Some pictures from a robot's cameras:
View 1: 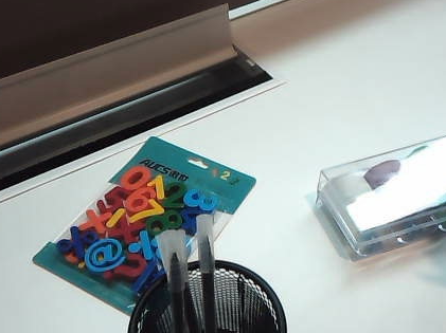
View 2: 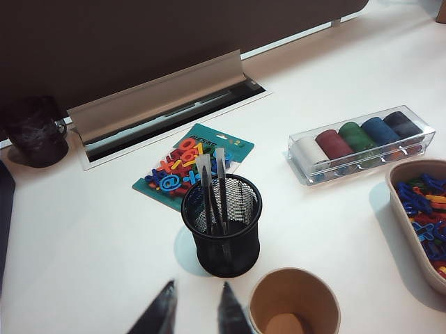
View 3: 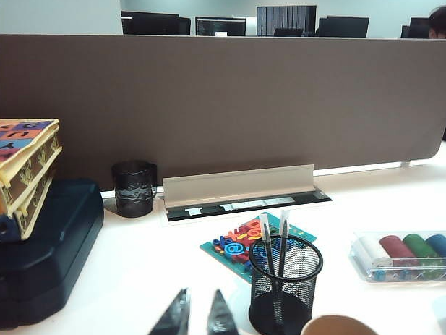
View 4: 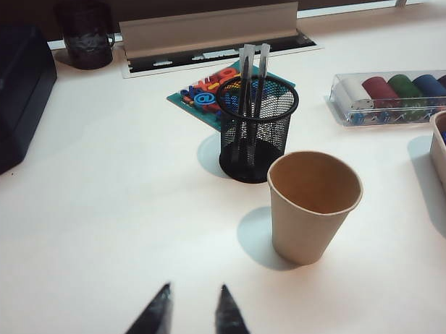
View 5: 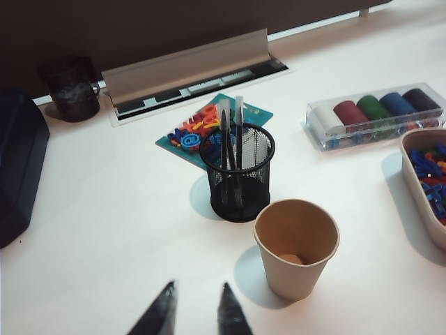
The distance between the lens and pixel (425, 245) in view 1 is 41.6 centimeters.
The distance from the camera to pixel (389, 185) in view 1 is 41.7 centimeters.
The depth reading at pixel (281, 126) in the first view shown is 53.0 centimeters.
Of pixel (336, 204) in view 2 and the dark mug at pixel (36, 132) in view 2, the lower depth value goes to pixel (336, 204) in view 2.
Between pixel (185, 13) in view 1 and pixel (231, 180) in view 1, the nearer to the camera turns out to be pixel (231, 180) in view 1.
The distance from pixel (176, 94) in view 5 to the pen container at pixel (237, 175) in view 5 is 36.4 centimeters.
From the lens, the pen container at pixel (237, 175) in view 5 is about 34.9 centimeters away.
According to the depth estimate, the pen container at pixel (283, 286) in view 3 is 36.7 centimeters from the camera.
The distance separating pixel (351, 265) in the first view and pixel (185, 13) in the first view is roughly 38.3 centimeters.
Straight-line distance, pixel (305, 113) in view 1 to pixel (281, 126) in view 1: 3.5 centimeters.
